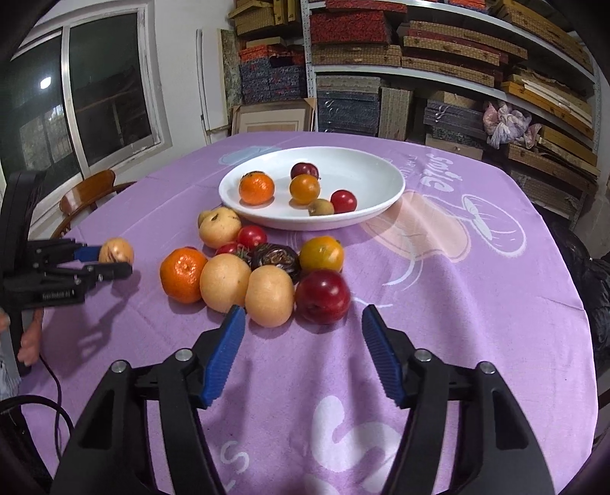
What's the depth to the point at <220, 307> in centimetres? 16.7 centimetres.
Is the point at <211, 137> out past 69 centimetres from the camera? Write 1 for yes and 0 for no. 1
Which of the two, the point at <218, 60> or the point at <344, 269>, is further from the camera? The point at <218, 60>.
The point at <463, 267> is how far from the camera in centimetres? 20.4 centimetres.
